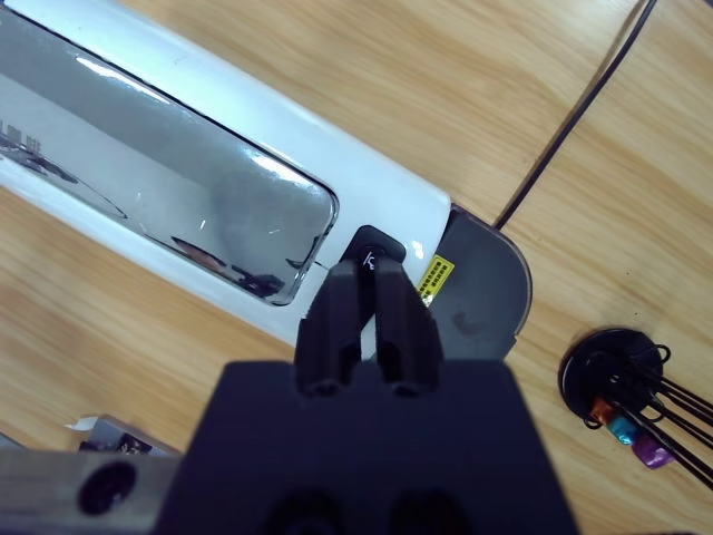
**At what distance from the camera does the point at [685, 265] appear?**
Approximately 13.4 inches

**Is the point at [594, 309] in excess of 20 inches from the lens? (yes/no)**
No

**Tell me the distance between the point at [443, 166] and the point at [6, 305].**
Approximately 20.0 inches

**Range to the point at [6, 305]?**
Approximately 14.2 inches

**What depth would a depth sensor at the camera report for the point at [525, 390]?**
Approximately 14.6 inches

